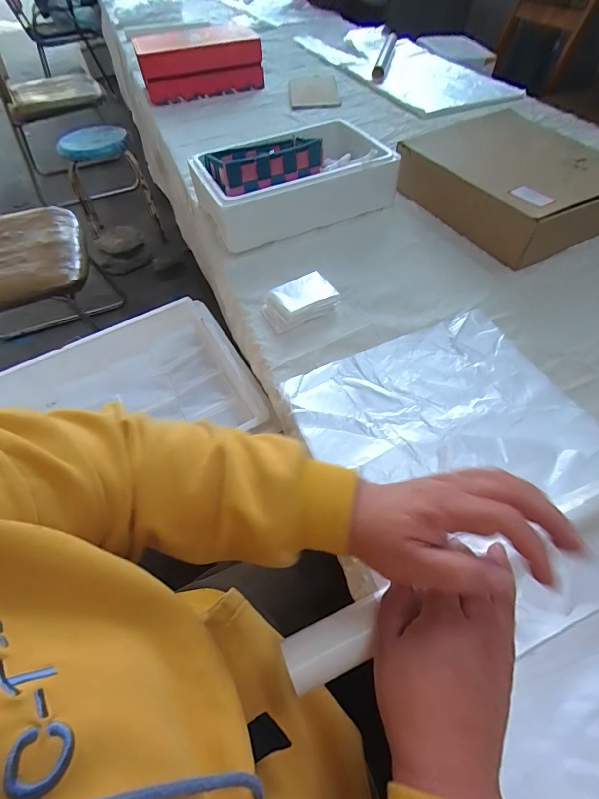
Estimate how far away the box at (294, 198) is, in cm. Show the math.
Edge pixels: (201, 208), (399, 156)
Physical span ≈ 36.2 cm
Apparent span = sqrt((399 - 201)^2 + (208 - 156)^2) = 205 px
Focal length ≈ 390 px
Depth = focal length * physical span / apparent span = 390 * 36.2 / 205 = 68.9 cm
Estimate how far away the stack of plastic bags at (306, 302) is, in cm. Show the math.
Edge pixels: (264, 316), (333, 287)
Physical span ≈ 10.9 cm
Apparent span = sqrt((333 - 264)^2 + (316 - 287)^2) = 75 px
Depth = focal length * physical span / apparent span = 390 * 10.9 / 75 = 56.7 cm
